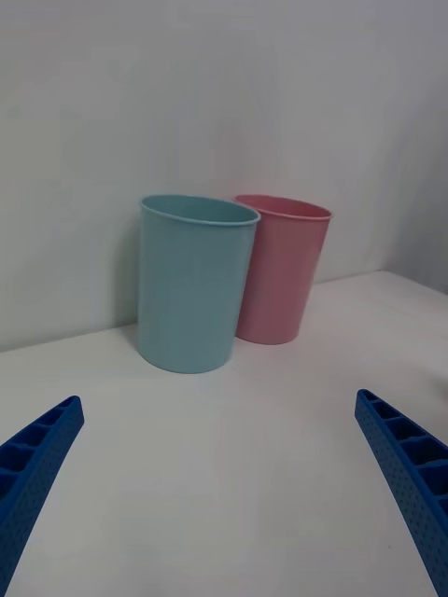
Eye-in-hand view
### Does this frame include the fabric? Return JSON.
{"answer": false}

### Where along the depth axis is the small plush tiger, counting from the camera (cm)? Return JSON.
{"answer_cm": null}

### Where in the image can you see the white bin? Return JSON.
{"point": null}

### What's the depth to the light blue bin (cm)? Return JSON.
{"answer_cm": 45.4}

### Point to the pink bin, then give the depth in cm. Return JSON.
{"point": [285, 271], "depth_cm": 56.0}

